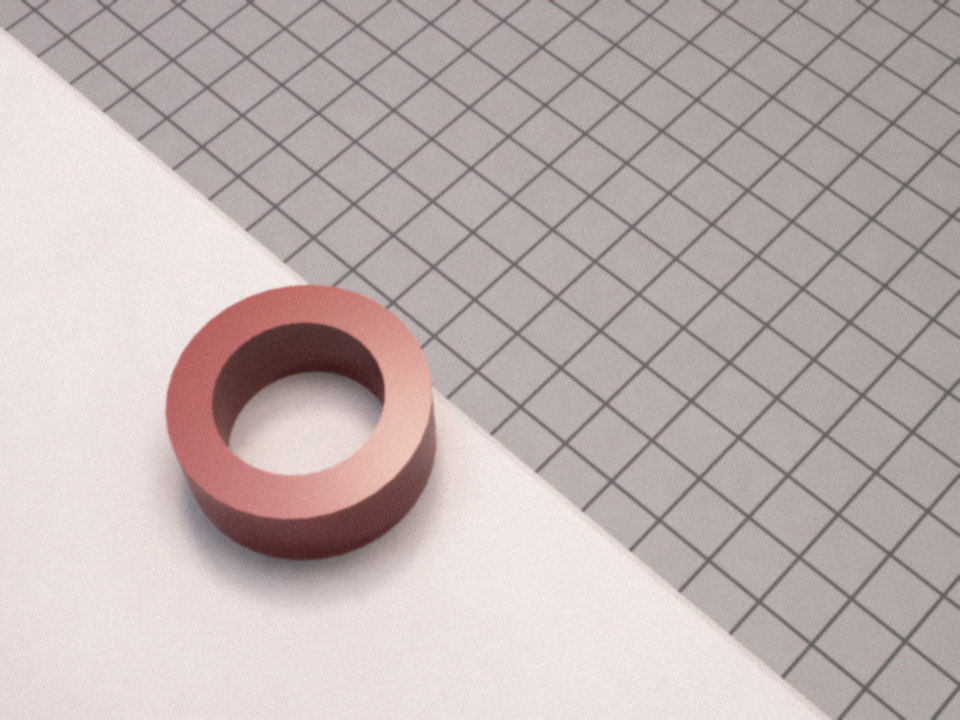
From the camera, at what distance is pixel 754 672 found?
0.885 feet

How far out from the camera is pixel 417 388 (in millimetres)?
279

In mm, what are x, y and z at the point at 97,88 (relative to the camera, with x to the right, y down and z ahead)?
(-355, -252, 1404)

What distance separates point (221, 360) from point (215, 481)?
0.03 m

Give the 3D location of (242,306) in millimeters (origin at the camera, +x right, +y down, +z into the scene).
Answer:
(-45, -10, 288)

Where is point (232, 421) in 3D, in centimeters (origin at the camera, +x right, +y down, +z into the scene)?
(-4.8, 1.2, 29.6)

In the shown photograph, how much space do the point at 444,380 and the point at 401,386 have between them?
961mm

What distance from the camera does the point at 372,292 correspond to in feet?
4.21

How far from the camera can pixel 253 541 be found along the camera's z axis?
0.28m

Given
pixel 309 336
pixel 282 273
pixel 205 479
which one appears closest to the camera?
pixel 205 479

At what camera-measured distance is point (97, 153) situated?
0.33 m

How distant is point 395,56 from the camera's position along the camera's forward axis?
1415 millimetres

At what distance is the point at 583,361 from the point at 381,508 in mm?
976

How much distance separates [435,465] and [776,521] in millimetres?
916

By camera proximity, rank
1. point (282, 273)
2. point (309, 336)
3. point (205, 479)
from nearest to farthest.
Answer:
point (205, 479)
point (309, 336)
point (282, 273)

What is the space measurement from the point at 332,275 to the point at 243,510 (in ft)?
3.40

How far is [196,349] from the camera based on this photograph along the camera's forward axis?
284 millimetres

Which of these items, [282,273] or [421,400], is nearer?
[421,400]

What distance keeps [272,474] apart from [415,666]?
0.141 ft

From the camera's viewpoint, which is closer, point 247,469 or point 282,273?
point 247,469

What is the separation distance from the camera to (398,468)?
27.0 cm

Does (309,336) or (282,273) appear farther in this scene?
(282,273)

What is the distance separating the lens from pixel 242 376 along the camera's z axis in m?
0.29
